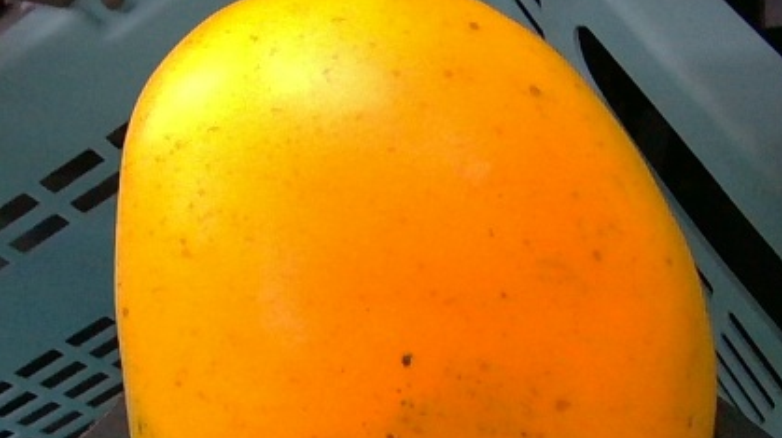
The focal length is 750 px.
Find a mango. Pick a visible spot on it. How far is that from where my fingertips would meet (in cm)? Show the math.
Where the fingertips would meet: pixel (414, 384), depth ≈ 10.0 cm
Mango: pixel (417, 347), depth ≈ 6.1 cm
Ahead = object depth − fingertip depth = 6.1 − 10.0 = -3.9 cm
Right of the fingertips ≈ -0.3 cm
Down from the fingertips ≈ -1.2 cm
Straight-line distance = √(ahead² + right² + down²) = √((-3.9)² + (-0.3)² + (-1.2)²) = 4.1 cm
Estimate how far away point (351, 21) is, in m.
0.07
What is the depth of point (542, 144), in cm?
6.6
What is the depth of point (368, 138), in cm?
6.4
